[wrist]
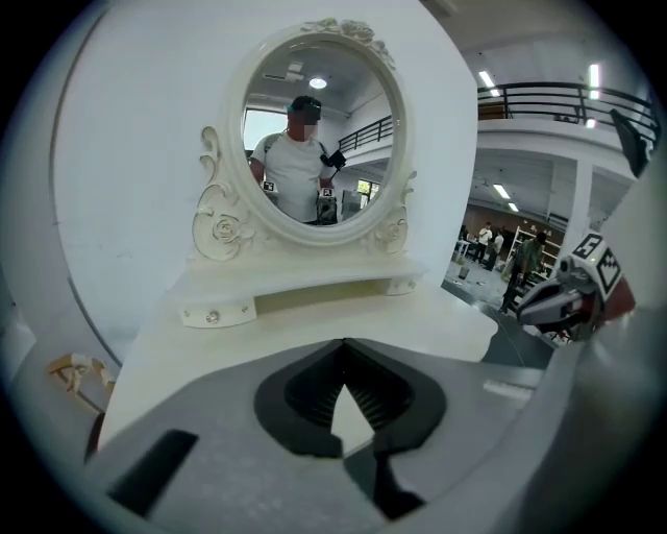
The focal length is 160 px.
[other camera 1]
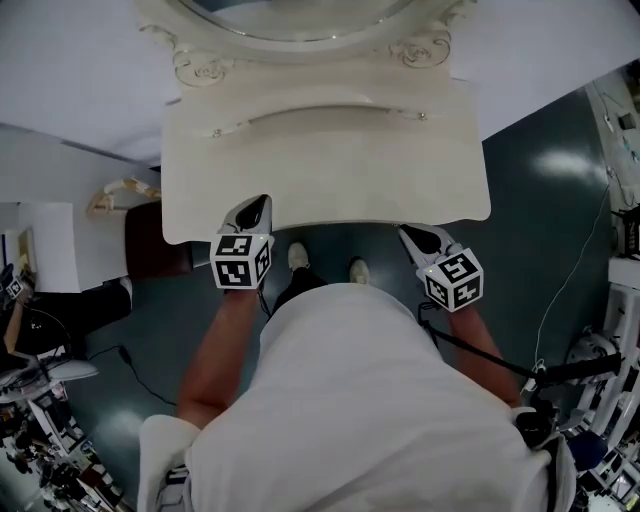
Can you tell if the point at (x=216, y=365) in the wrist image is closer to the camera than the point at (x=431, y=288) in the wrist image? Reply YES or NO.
YES.
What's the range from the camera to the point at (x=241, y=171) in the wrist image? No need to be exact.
Estimated at 29 cm.
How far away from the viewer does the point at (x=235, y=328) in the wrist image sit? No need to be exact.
It's 31 cm away.
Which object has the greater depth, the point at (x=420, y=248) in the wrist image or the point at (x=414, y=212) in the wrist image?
The point at (x=420, y=248) in the wrist image, it's more distant.
